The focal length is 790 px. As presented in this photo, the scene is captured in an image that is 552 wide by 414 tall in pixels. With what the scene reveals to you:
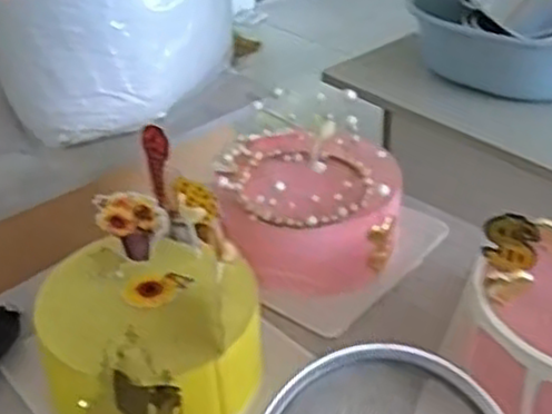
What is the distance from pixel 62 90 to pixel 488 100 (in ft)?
2.226

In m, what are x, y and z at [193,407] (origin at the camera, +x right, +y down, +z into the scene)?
(-0.061, 0.143, 0.586)

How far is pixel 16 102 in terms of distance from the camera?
1.018 meters

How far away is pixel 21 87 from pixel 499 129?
0.743 m

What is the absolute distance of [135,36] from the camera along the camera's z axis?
3.189 feet

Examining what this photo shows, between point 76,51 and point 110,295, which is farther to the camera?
point 76,51

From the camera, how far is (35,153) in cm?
99.3

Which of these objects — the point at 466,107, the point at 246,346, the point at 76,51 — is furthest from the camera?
the point at 466,107

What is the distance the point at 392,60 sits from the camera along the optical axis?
50.14 inches

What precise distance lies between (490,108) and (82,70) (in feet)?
2.171

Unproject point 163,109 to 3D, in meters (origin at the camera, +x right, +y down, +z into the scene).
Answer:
(-0.148, -0.128, 1.027)

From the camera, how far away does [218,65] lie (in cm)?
115.3

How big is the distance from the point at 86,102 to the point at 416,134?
0.573 metres

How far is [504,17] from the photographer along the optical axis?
1.107 m

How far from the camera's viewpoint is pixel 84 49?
0.955 m

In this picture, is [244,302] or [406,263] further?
[406,263]

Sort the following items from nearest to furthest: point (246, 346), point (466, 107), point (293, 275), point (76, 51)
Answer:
point (246, 346)
point (293, 275)
point (76, 51)
point (466, 107)

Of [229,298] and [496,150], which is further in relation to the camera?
[496,150]

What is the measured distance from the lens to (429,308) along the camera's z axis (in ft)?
2.428

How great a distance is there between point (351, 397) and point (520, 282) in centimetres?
19.1

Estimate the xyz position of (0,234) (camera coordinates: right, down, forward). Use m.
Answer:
(-0.334, 0.034, 0.939)

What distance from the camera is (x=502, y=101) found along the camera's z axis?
4.236 feet
